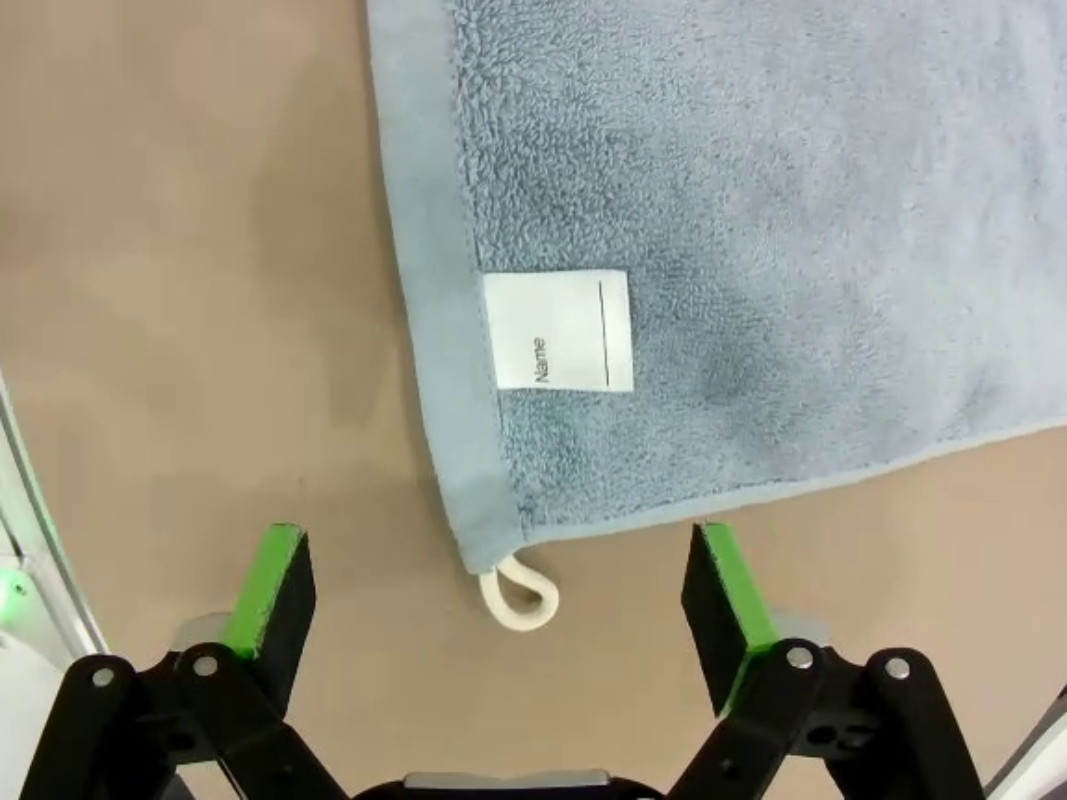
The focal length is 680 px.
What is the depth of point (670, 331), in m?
0.17
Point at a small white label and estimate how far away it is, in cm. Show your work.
Pixel: (557, 322)
Edges: (490, 331), (629, 331)
Size in the image = 629 - 490 = 139 px
Actual size ≈ 3.5 cm
Distance = focal length · actual size / size in the image = 680 · 3.5 / 139 = 17.1 cm
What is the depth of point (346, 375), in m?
0.17
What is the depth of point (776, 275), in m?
0.17
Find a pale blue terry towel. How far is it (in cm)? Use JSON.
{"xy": [789, 117], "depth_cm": 14.9}
